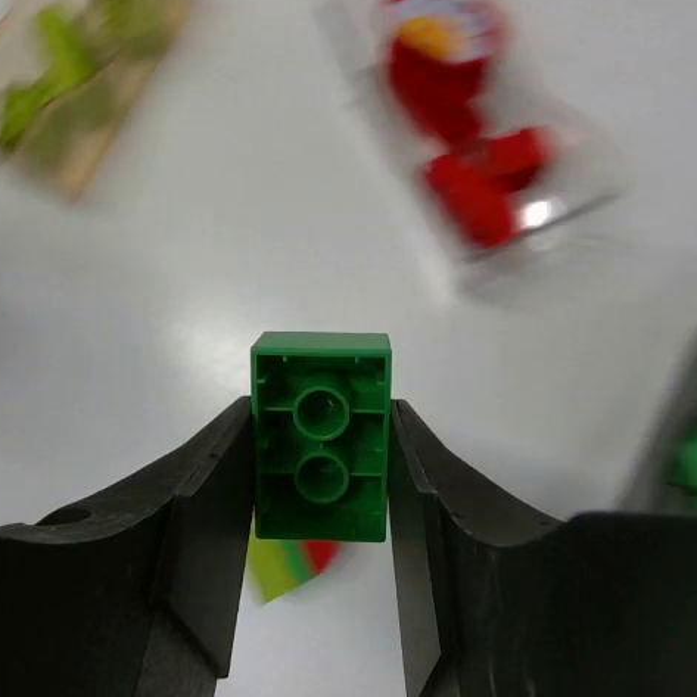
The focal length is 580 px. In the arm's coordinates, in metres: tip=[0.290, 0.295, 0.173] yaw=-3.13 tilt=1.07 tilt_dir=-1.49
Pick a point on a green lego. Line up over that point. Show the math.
Green lego: at (321, 454)
Going straight down, the gripper lands at: (321, 413)
Offset right in the picture ≈ 0.003 m
Offset up in the picture ≈ -0.010 m
Picture right, in the arm's axes = (cos(yaw), sin(yaw)) = (cos(-3.13), sin(-3.13)) = (-1.000, -0.012)
Picture up, in the arm's axes = (-sin(yaw), cos(yaw)) = (0.012, -1.000)
Move = offset right * picture right + offset up * picture up = 0.003 * (-1.000, -0.012) + (-0.010) * (0.012, -1.000) = (-0.003, 0.010) m
Goal = tip + move = (0.290, 0.295) + (-0.003, 0.010) = (0.287, 0.305) m
Length of the move = sqrt((-0.003)^2 + 0.010^2) = 0.010 m
Lined up before moving (within 0.02 m)? 0.010 < 0.02, so yes
